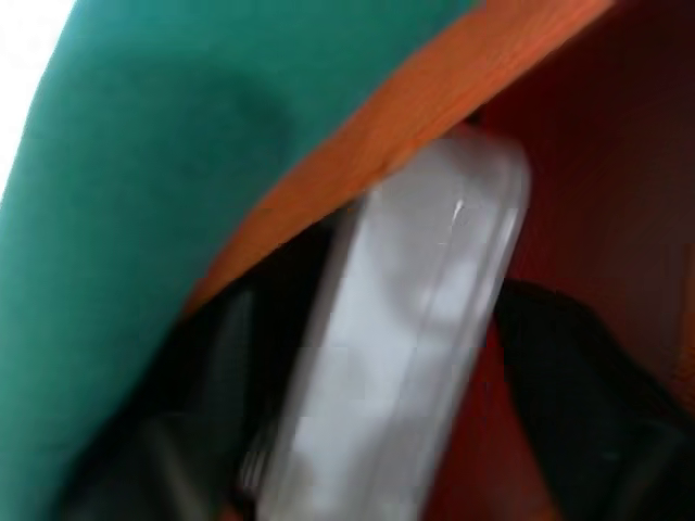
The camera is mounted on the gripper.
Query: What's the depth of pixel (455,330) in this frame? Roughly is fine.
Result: 0.08 m
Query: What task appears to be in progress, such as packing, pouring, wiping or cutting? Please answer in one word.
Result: Packing
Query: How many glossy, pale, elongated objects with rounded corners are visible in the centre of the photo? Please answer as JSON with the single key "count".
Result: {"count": 1}
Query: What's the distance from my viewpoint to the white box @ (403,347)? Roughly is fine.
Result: 0.08 m
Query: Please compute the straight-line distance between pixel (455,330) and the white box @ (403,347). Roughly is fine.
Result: 0.01 m
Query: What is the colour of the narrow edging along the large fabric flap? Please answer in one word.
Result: Orange
